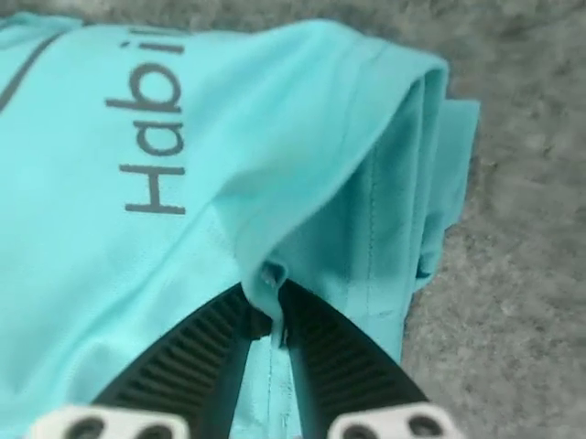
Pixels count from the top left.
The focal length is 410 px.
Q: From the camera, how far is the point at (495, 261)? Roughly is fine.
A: 15 centimeters from the camera.
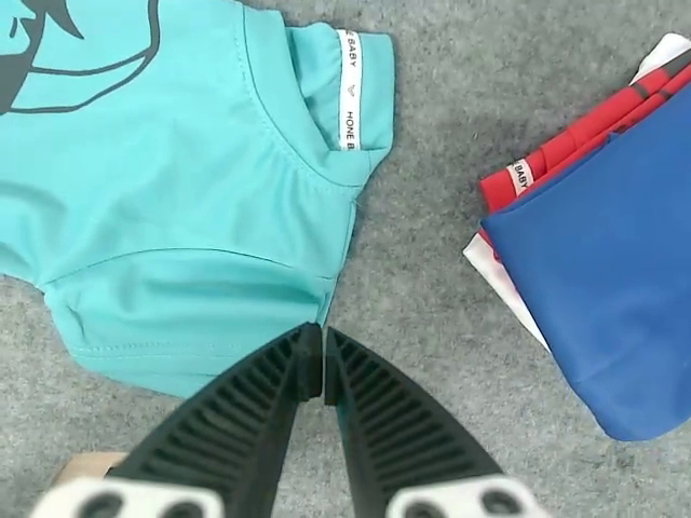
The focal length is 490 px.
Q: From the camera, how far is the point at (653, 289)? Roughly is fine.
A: 24 centimeters from the camera.
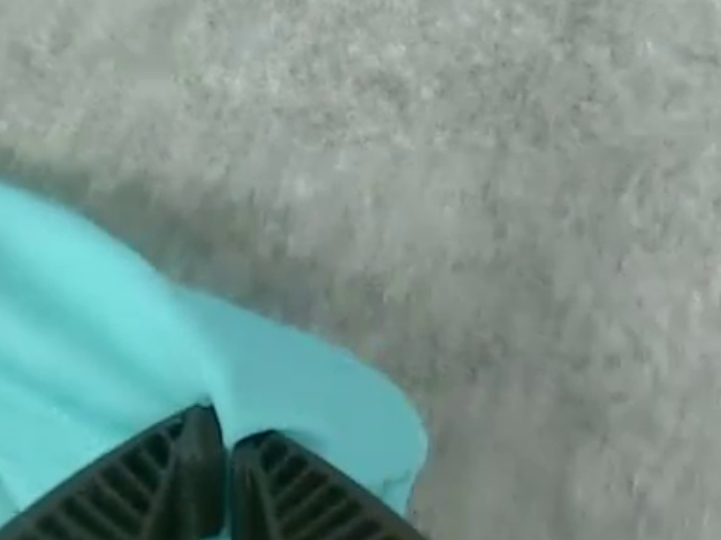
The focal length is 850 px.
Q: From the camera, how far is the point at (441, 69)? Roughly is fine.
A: 21 centimeters from the camera.
